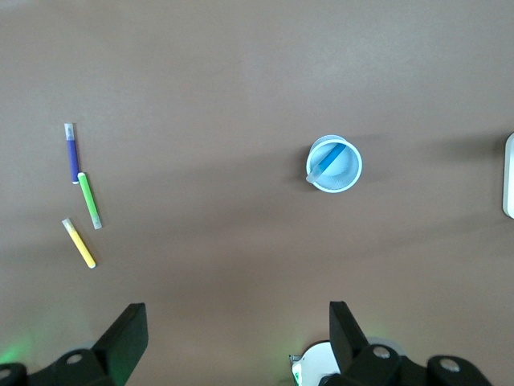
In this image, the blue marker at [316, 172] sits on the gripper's right.
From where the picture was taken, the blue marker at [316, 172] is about 52 centimeters away.
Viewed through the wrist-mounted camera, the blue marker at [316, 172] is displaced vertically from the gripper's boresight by 5 centimeters up.
